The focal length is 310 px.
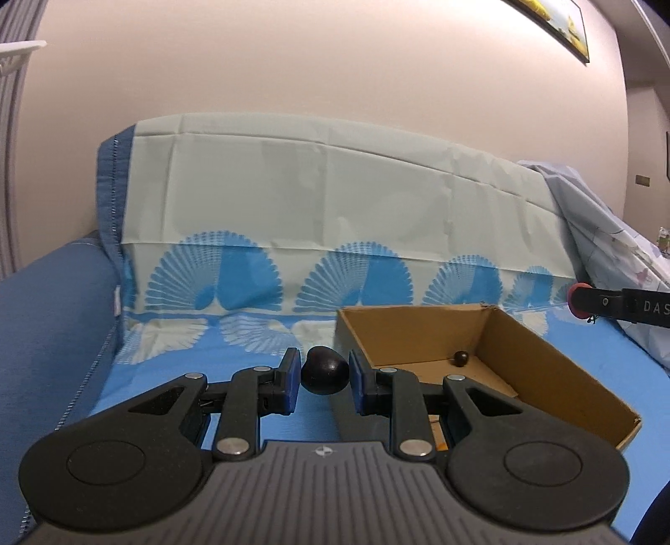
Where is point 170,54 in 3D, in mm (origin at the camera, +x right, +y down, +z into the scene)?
(-397, -577, 562)

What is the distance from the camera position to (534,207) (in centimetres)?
80.3

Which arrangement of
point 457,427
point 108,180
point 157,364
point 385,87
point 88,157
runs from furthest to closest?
1. point 385,87
2. point 88,157
3. point 108,180
4. point 157,364
5. point 457,427

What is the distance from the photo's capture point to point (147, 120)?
1.663 feet

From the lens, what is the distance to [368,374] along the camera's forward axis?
0.360ft

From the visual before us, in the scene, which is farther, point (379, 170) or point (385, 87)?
point (385, 87)

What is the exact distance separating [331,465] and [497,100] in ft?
3.842

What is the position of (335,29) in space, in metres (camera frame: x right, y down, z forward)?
(0.025, -0.686, 0.645)

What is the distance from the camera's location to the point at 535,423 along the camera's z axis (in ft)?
0.200

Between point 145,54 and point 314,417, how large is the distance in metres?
0.902

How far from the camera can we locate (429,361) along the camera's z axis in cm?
50.2

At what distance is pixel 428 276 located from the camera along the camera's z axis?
2.357 ft

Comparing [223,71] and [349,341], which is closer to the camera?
[349,341]

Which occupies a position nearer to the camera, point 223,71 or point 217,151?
point 217,151

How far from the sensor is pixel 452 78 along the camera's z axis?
0.766m

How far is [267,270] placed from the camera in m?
0.605

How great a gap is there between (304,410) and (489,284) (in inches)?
24.38

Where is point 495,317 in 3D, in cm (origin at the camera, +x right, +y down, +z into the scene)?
(29.1, 6.2, 48.2)

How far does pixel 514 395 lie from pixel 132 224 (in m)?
0.739

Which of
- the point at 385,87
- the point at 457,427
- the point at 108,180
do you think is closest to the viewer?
the point at 457,427

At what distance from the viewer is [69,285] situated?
1.145 ft

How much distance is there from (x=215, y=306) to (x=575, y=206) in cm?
113.1

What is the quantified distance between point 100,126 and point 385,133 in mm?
724
